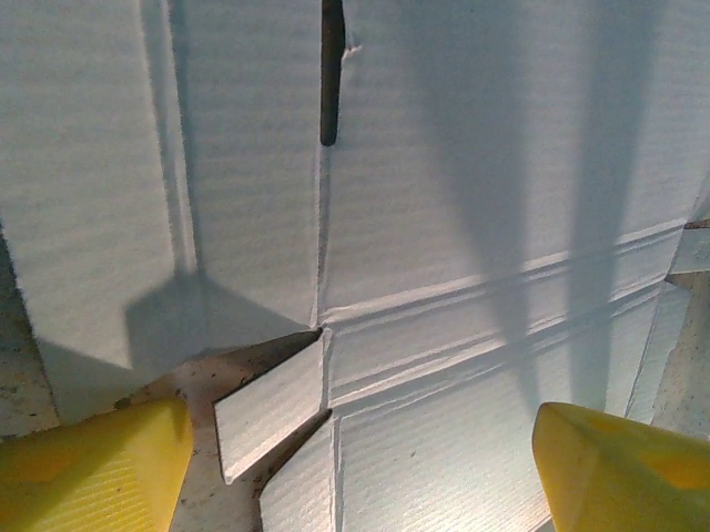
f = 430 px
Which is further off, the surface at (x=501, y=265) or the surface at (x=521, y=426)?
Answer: the surface at (x=521, y=426)
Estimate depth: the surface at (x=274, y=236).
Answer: approx. 95 mm
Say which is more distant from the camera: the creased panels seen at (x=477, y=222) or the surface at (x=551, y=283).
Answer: the surface at (x=551, y=283)
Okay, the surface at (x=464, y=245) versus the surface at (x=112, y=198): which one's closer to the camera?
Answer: the surface at (x=112, y=198)
